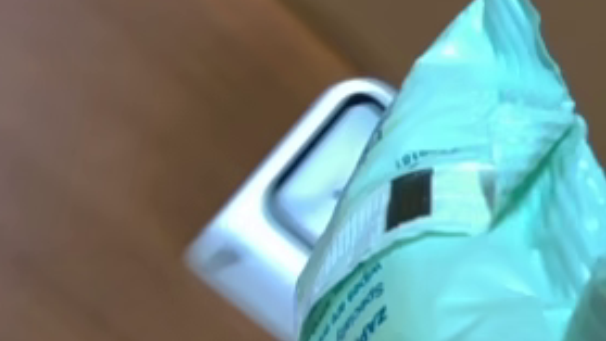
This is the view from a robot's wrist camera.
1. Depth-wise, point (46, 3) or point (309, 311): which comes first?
point (309, 311)
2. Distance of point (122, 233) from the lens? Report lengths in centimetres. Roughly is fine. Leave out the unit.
39
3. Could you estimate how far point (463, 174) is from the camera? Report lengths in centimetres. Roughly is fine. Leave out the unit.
8
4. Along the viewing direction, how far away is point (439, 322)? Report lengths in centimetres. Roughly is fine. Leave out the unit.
7
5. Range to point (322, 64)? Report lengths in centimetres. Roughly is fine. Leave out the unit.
47
